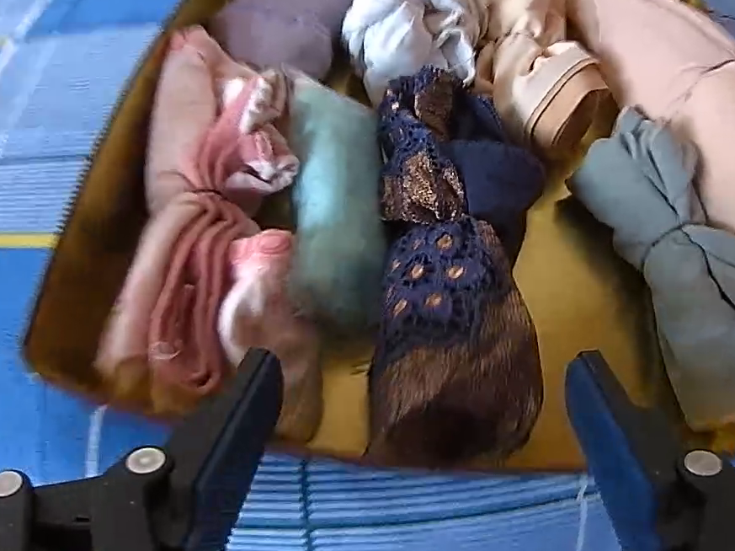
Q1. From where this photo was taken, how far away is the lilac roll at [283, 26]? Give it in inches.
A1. 8.8 inches

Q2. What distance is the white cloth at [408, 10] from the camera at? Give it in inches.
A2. 8.7 inches

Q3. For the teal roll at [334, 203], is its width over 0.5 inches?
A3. yes

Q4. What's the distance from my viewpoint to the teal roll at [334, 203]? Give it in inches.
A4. 7.0 inches

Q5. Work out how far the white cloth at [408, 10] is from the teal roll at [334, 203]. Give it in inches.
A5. 3.9 inches

